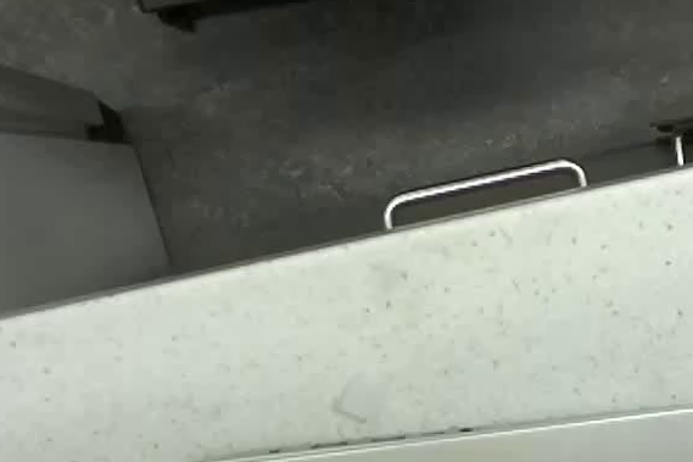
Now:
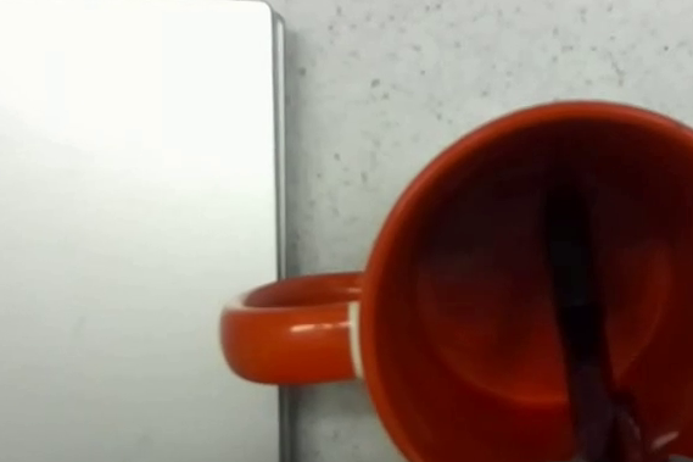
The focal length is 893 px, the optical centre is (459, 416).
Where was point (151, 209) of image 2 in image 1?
out of view
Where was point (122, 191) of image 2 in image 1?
out of view
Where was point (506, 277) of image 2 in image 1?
out of view
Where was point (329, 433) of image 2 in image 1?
out of view
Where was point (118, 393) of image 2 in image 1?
out of view
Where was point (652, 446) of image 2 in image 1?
out of view
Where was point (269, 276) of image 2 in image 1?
out of view
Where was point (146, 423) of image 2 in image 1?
out of view
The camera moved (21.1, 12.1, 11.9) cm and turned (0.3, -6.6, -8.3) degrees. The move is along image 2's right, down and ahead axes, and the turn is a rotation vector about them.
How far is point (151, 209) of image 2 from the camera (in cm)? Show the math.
In image 1: out of view, so can't triangulate
Depth by eye ≈ 23.9 cm
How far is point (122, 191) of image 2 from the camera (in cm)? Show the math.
In image 1: out of view, so can't triangulate
Depth by eye ≈ 23.8 cm
